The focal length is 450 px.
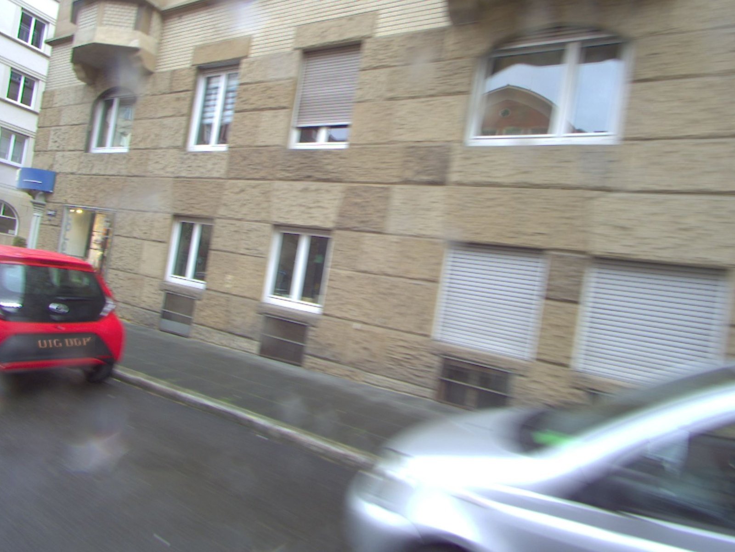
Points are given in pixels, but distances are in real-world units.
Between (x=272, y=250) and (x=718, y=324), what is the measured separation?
6.67 meters

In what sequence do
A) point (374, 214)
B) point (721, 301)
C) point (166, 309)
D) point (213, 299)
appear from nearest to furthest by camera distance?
point (721, 301)
point (374, 214)
point (213, 299)
point (166, 309)

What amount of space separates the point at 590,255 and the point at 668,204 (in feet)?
3.22

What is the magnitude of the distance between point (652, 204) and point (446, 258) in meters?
2.59

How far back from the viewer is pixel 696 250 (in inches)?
200

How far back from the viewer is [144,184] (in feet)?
34.0

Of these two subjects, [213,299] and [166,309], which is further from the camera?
[166,309]

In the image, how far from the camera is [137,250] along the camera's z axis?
10287mm

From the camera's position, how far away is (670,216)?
17.2ft

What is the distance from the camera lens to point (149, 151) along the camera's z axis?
10.4m

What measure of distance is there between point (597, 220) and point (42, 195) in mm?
13959

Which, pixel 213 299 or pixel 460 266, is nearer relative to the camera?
pixel 460 266

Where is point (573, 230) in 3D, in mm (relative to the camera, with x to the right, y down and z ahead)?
(2597, -547, 5746)

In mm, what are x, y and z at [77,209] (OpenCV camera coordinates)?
(-7837, -1714, 12278)

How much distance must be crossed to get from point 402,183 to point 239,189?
3.51 m

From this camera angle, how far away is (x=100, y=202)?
11.3 metres

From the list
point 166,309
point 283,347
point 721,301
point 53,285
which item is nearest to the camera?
point 721,301

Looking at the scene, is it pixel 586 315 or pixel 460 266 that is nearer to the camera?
pixel 586 315

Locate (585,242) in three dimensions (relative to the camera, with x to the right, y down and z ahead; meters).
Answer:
(2.71, -0.40, 5.66)

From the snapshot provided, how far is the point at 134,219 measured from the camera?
10.5 meters

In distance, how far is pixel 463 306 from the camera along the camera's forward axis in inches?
255

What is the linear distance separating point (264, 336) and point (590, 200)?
5601 millimetres

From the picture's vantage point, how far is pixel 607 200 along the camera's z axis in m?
5.58
